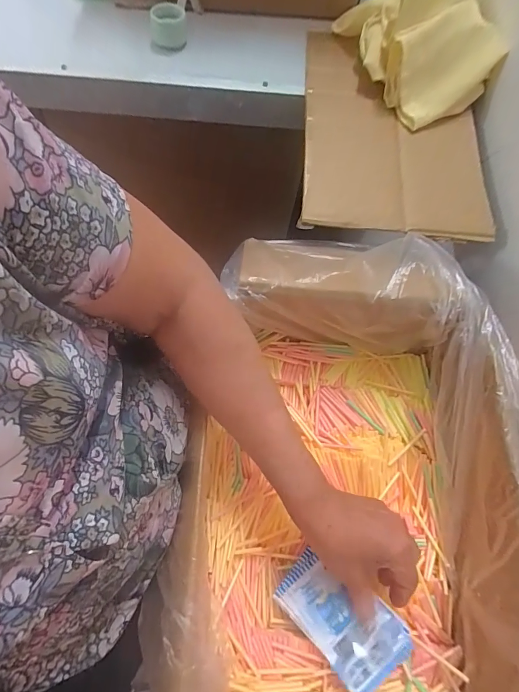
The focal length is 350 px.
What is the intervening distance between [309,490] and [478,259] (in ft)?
1.318

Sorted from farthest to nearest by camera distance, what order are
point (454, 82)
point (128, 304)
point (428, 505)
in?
point (454, 82), point (428, 505), point (128, 304)

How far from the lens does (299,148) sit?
0.627 m

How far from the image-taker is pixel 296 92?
51.6 cm

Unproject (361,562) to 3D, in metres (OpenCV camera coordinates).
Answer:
(0.083, 0.181, 0.296)

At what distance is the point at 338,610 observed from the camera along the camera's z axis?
333mm

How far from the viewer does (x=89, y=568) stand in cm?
20.5

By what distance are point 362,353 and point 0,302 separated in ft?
1.336

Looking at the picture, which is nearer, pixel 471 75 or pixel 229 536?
pixel 229 536

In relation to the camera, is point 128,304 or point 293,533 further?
point 293,533

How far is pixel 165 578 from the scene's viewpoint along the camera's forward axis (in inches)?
11.31

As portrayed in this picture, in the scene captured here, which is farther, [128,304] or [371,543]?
[371,543]

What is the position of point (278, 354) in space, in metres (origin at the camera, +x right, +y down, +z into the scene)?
(0.022, 0.012, 0.455)

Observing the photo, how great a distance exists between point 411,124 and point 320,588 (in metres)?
0.568

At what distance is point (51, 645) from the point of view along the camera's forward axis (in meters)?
0.241

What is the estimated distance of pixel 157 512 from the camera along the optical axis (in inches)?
11.00

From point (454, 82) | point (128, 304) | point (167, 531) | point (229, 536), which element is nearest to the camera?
point (128, 304)

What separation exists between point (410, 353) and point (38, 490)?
17.07 inches

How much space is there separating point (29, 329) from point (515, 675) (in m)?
0.434

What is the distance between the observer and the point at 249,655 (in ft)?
1.062

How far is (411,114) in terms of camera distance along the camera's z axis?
49.0 cm

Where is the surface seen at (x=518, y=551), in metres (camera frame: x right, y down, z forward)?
(0.207, 0.166, 0.295)

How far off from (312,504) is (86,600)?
0.184 metres
